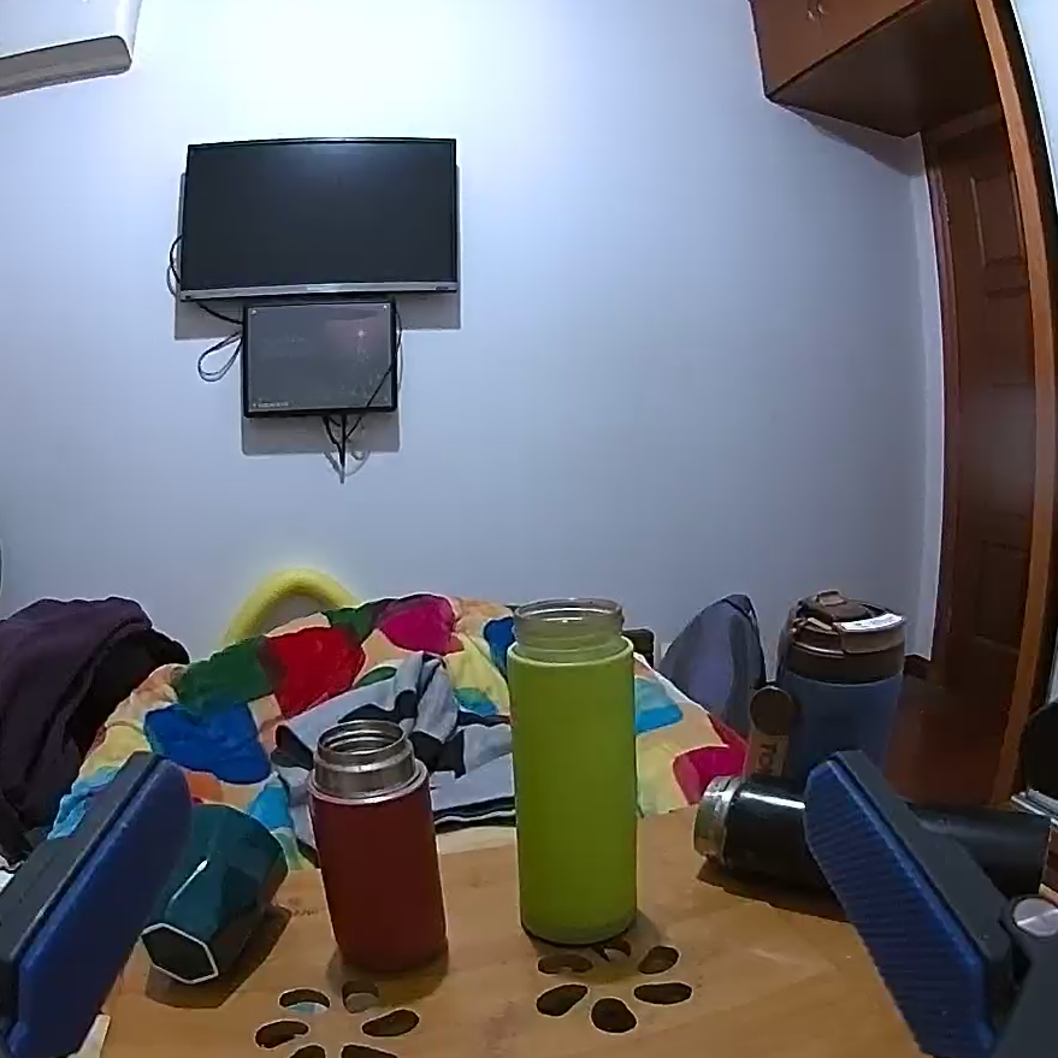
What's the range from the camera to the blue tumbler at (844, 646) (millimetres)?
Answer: 391 mm
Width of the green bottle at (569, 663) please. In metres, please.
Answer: 0.059 m
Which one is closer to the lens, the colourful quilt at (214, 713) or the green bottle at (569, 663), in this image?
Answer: the green bottle
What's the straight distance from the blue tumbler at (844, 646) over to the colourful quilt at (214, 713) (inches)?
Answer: 30.2 in
